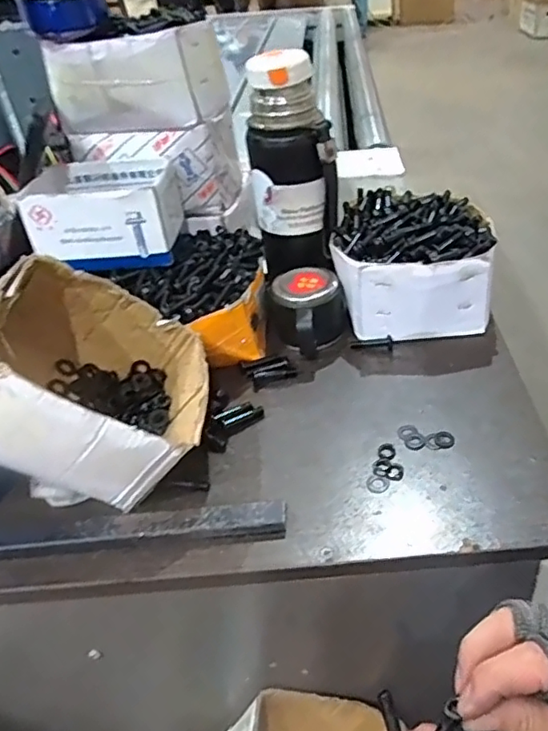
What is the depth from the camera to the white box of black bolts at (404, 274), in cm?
57.8
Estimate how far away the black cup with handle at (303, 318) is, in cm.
54.0
